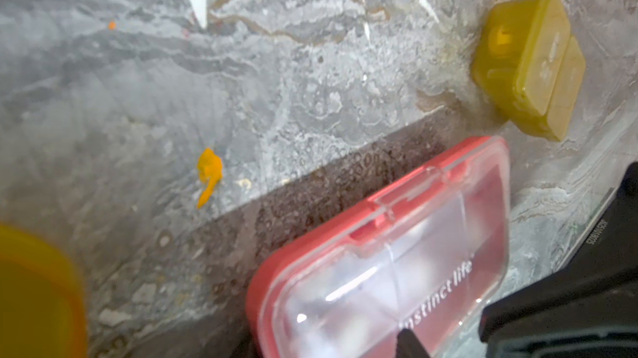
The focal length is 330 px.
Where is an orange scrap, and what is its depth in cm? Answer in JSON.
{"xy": [209, 174], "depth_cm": 8.0}
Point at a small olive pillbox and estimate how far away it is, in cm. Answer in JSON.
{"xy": [529, 63], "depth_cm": 12.6}
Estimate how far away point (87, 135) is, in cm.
6.5
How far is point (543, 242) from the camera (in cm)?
23.8
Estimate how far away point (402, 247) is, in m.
0.100
